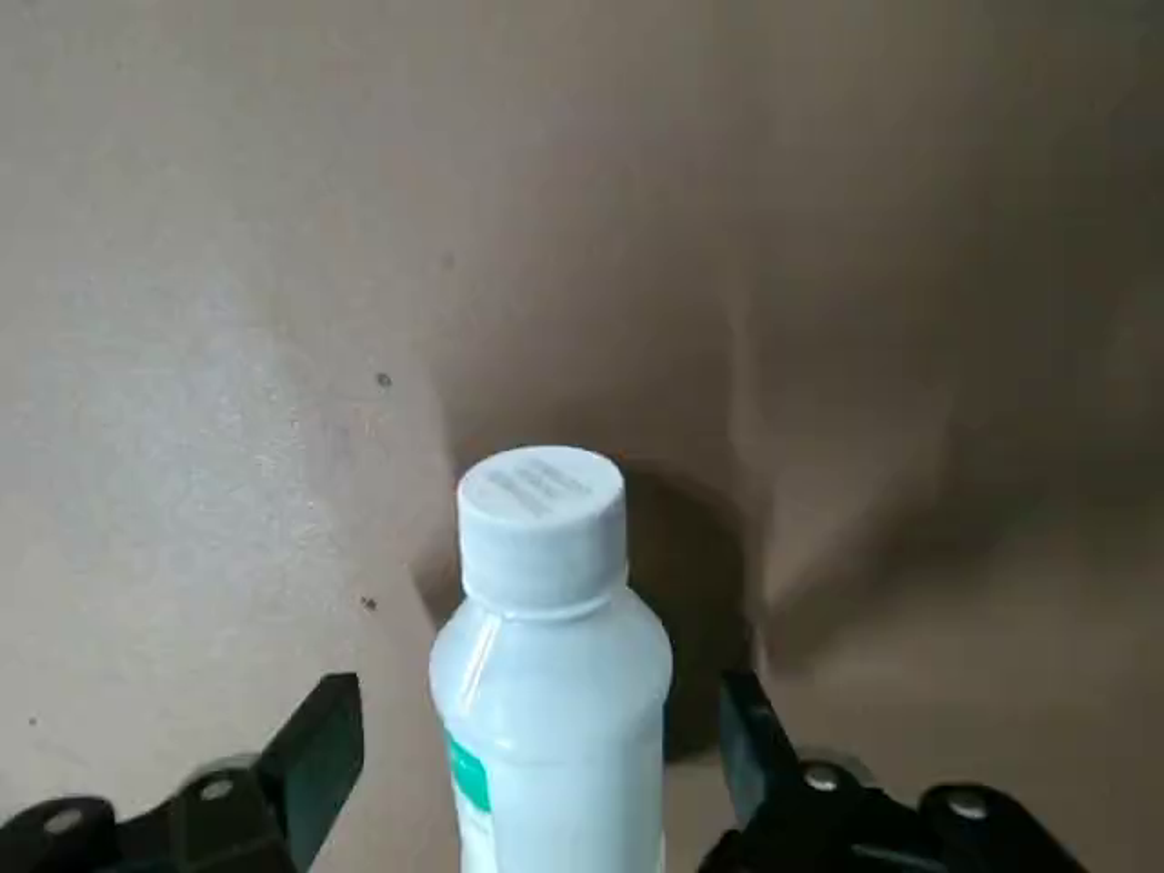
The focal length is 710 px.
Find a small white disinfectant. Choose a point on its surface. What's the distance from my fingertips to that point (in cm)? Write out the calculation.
Where the fingertips would meet: at (545, 686), depth ≈ 15.6 cm
Small white disinfectant: at (548, 621), depth ≈ 11.5 cm
Forward = object depth - fingertip depth = 11.5 - 15.6 = -4.1 cm
Right of the fingertips ≈ 0.3 cm
Down from the fingertips ≈ -2.5 cm
Total distance = sqrt(forward^2 + right^2 + down^2) = sqrt((-4.1)^2 + 0.3^2 + (-2.5)^2) = 4.8 cm
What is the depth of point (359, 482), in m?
0.148
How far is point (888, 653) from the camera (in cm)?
15.1
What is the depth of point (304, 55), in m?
0.115
